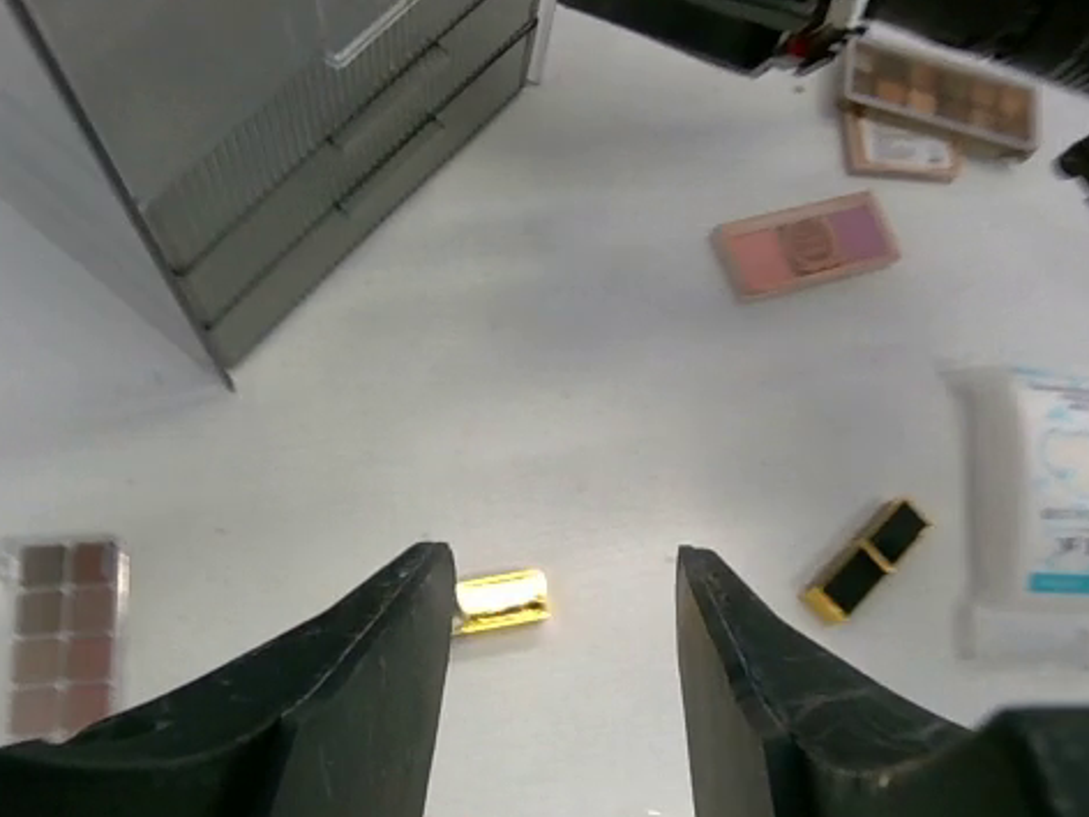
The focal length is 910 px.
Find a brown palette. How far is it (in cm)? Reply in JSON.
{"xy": [988, 109], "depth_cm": 56.0}
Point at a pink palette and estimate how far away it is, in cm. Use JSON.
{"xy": [778, 252], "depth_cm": 51.7}
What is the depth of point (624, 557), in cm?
45.8
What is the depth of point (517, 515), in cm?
45.3
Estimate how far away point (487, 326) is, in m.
0.478
